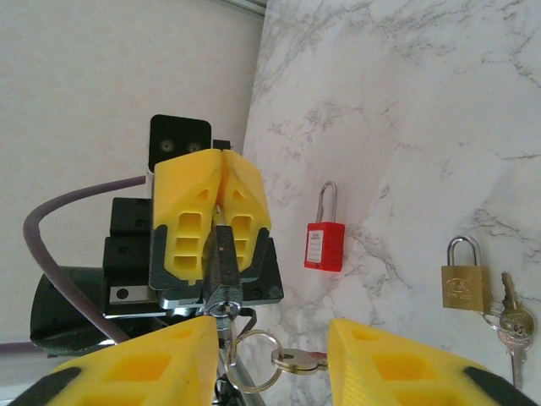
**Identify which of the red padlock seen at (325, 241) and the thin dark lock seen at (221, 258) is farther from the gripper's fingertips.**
red padlock

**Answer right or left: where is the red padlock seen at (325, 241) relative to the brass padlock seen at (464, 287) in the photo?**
left

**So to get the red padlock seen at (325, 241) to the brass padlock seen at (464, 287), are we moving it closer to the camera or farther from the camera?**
closer

